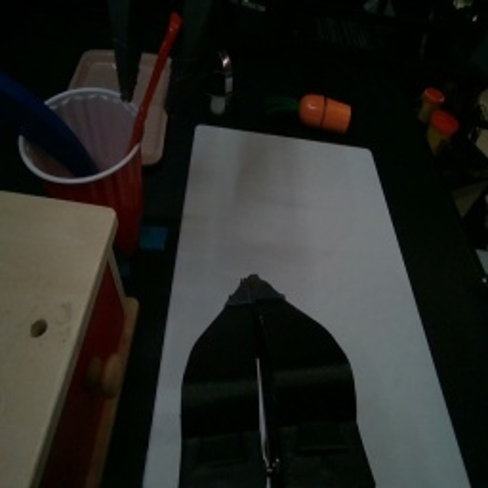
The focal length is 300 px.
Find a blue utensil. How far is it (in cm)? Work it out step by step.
Location: (33, 119)
Opposite edges: (32, 142), (55, 114)
Apparent size = √((55 - 32)² + (142 - 114)²) = 36 px
Physical size ≈ 2.7 cm
Distance = focal length · physical size / apparent size = 300 · 2.7 / 36 = 22.5 cm
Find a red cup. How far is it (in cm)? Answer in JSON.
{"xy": [100, 117], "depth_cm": 27.1}
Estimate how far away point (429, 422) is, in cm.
26.2
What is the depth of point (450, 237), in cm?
36.9
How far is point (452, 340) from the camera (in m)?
0.303
